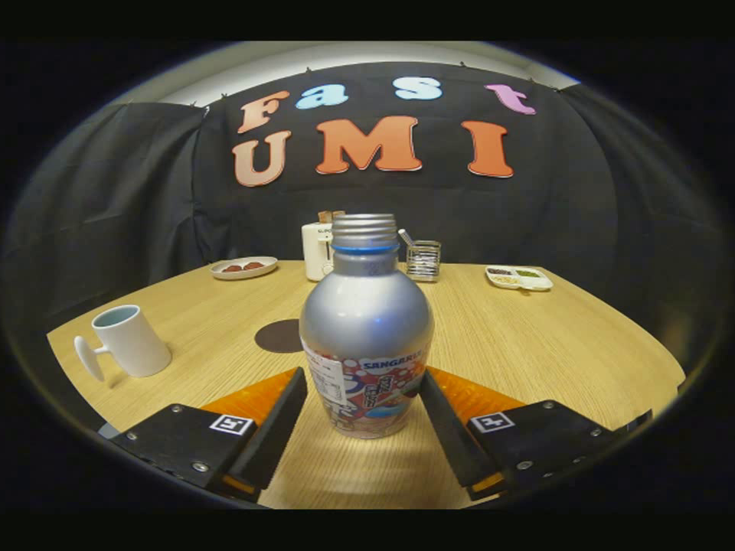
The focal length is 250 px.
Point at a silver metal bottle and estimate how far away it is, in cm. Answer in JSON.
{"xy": [365, 329], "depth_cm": 10.6}
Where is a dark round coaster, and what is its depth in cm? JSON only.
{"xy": [277, 336], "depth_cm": 34.1}
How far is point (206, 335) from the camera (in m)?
0.337
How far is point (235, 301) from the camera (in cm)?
48.1
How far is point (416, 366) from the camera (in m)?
0.122
